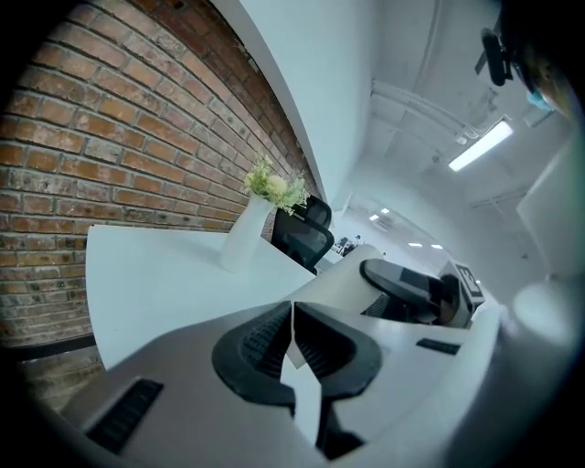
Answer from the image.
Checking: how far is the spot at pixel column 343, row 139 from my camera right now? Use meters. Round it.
1.26 meters
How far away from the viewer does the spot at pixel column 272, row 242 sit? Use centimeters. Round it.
115 centimeters
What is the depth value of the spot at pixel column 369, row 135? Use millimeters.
2276 millimeters
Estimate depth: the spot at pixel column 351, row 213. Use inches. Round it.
218 inches
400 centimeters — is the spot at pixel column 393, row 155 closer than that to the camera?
yes
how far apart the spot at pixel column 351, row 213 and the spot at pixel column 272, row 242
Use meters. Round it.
5.19 meters
